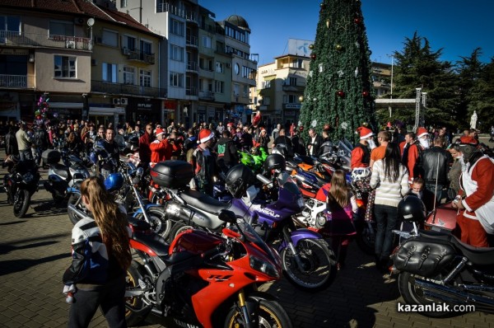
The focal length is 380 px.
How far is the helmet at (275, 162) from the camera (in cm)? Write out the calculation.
Edges: (264, 163), (285, 163)
Physical span ≈ 35.4 cm
Span in pixels = 285 − 264 = 21 px
Distance = focal length × physical span ÷ span in pixels = 380 × 35.4 ÷ 21 = 640.6 cm
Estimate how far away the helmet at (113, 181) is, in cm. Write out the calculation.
Edges: (112, 173), (112, 192)
Physical span ≈ 29.4 cm
Span in pixels = 192 − 173 = 19 px
Distance = focal length × physical span ÷ span in pixels = 380 × 29.4 ÷ 19 = 588.0 cm
